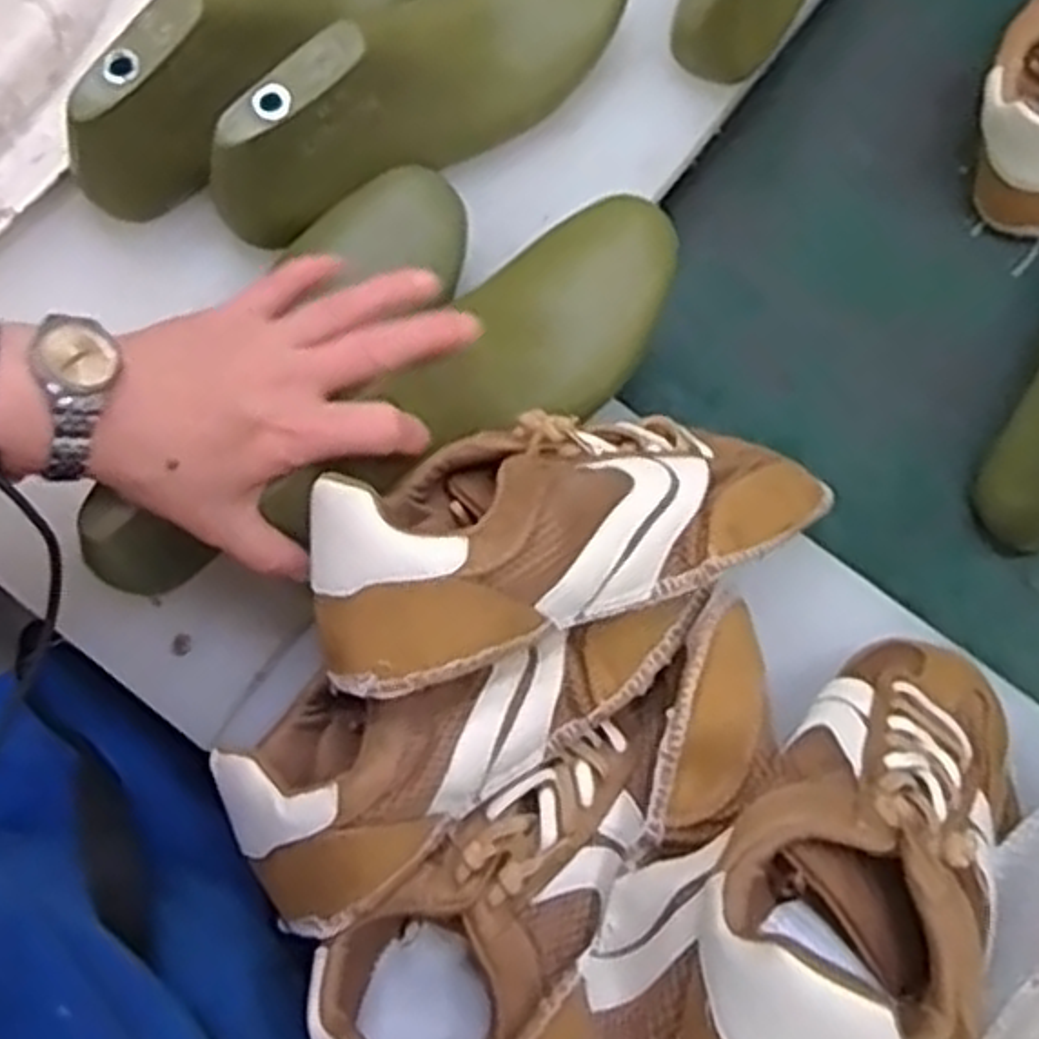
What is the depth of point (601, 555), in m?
0.42
